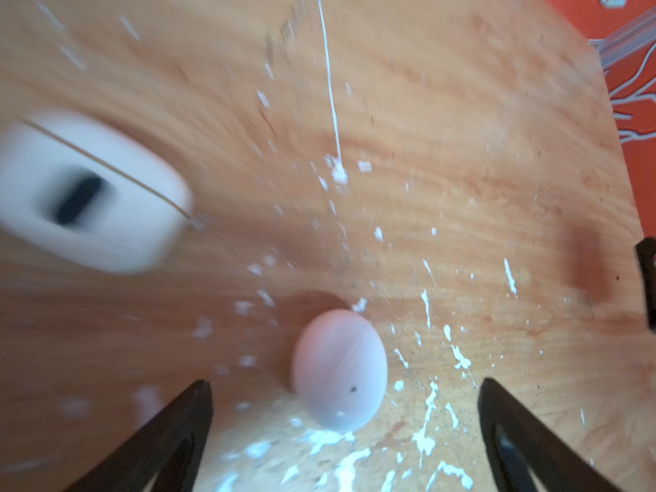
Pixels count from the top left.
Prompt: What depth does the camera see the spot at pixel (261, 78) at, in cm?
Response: I'd say 16.0 centimetres.

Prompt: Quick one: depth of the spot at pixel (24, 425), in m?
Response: About 0.098 metres from the camera.

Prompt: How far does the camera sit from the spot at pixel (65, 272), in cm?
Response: It's 10.9 centimetres away.

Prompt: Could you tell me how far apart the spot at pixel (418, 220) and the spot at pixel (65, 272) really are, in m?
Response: Roughly 0.187 metres.

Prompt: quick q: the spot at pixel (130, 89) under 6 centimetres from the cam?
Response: nope

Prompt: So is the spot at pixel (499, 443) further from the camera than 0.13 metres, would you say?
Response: nope

